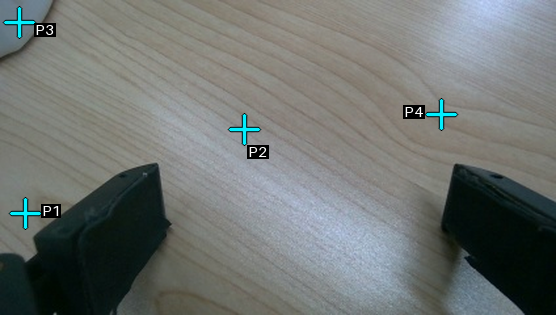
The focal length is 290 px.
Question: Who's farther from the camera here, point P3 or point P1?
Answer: Point P3.

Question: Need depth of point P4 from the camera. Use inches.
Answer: Around 4.7 inches.

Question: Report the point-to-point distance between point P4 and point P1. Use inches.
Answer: Around 6.5 inches.

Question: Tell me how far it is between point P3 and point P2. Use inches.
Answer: Around 4.6 inches.

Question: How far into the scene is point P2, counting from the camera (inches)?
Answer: Around 4.6 inches.

